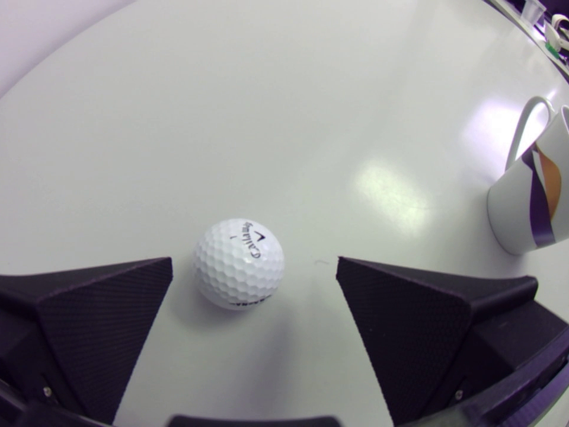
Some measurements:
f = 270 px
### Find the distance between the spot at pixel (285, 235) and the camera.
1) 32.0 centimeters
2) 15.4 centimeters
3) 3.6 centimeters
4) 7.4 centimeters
2)

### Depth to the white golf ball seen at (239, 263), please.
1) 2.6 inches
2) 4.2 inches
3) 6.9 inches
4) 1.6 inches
2)

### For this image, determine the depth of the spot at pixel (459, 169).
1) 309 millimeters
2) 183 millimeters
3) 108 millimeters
2)

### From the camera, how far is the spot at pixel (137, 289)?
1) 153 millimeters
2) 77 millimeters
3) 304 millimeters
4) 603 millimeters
2)

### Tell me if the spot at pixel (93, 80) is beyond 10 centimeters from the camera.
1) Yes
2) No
1)

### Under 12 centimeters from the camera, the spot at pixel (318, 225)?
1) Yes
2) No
2)

